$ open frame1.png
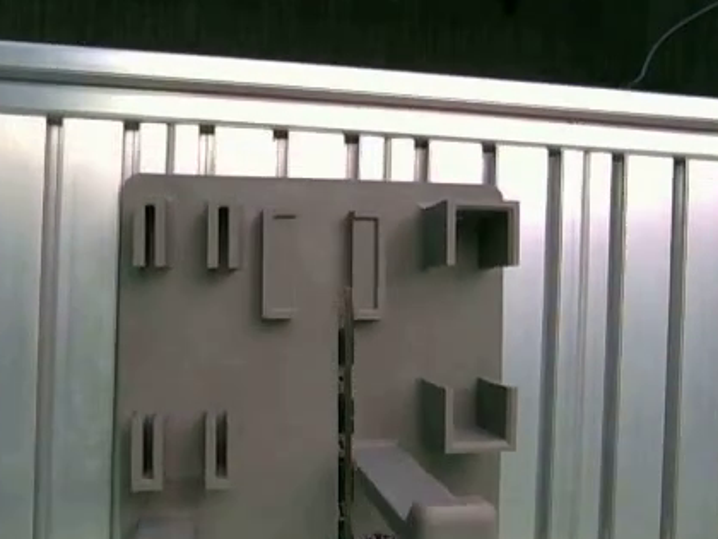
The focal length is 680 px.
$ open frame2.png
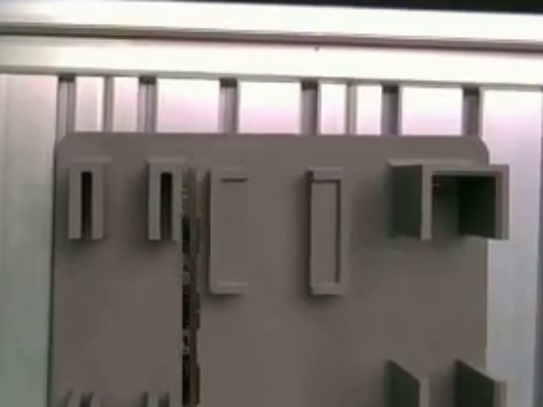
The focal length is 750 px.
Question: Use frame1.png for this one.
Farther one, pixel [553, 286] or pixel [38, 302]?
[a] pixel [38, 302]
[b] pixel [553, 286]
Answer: [b] pixel [553, 286]

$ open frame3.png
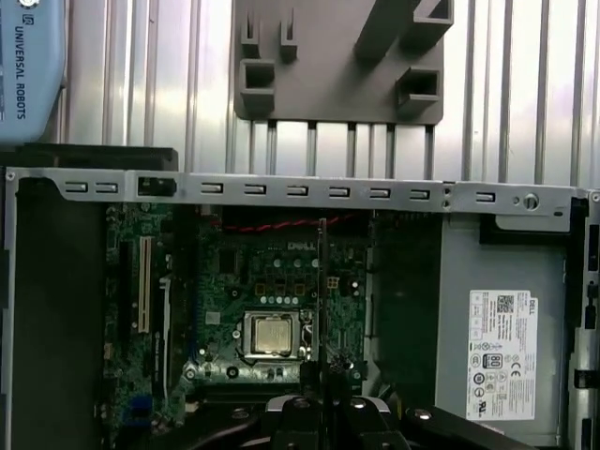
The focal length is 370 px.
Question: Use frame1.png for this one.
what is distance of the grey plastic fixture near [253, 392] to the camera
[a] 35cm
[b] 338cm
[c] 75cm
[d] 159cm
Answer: [a] 35cm

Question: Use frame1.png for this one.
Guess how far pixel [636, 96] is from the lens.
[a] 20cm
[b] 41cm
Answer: [b] 41cm

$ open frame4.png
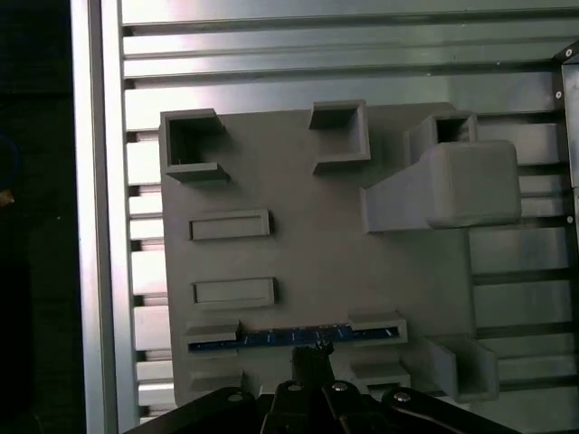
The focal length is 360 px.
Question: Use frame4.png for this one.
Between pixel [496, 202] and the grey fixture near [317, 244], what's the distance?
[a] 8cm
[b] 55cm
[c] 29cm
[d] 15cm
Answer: [d] 15cm

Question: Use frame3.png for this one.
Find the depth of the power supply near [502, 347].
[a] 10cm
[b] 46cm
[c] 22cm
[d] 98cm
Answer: [c] 22cm

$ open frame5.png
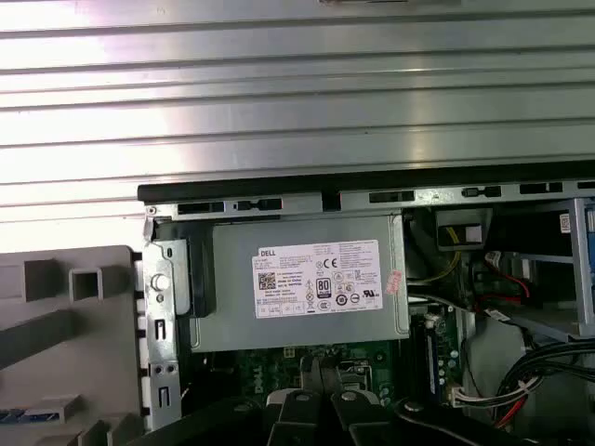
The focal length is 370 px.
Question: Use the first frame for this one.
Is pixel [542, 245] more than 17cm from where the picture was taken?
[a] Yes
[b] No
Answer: [a] Yes

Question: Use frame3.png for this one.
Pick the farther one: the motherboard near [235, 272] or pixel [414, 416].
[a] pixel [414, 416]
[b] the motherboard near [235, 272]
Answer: [b] the motherboard near [235, 272]

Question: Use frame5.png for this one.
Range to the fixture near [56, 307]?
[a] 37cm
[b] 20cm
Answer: [a] 37cm

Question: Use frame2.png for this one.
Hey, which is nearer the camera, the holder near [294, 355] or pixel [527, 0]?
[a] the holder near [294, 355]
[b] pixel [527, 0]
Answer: [a] the holder near [294, 355]

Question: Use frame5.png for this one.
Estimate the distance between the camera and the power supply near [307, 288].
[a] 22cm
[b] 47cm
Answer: [a] 22cm

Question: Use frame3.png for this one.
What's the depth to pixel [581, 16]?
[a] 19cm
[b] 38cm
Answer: [b] 38cm

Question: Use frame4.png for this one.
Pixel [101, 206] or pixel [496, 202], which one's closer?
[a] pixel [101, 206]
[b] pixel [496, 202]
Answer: [b] pixel [496, 202]

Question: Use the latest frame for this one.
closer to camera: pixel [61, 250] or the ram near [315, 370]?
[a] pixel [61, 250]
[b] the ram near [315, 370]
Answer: [b] the ram near [315, 370]

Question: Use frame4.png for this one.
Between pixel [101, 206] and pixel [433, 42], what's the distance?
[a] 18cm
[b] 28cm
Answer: [b] 28cm

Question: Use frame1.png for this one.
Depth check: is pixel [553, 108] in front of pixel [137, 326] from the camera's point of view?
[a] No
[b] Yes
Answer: [a] No

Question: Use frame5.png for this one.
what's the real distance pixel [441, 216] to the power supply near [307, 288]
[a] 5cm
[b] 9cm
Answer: [b] 9cm

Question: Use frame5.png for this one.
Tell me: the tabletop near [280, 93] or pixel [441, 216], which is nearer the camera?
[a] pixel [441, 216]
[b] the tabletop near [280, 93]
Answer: [a] pixel [441, 216]

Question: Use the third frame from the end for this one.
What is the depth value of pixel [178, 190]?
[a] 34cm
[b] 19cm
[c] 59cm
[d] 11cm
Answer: [b] 19cm

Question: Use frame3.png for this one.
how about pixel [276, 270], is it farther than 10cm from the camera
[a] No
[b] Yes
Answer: [b] Yes

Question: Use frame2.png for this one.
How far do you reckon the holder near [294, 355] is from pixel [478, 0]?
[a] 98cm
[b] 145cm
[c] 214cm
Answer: [a] 98cm

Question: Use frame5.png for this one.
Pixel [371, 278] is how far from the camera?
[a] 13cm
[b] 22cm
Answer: [b] 22cm

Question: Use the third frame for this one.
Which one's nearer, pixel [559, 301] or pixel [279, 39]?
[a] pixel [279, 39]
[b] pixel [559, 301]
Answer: [b] pixel [559, 301]

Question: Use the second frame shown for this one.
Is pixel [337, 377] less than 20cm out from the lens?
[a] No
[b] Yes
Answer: [a] No

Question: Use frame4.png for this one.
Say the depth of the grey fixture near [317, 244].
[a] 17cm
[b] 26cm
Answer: [b] 26cm

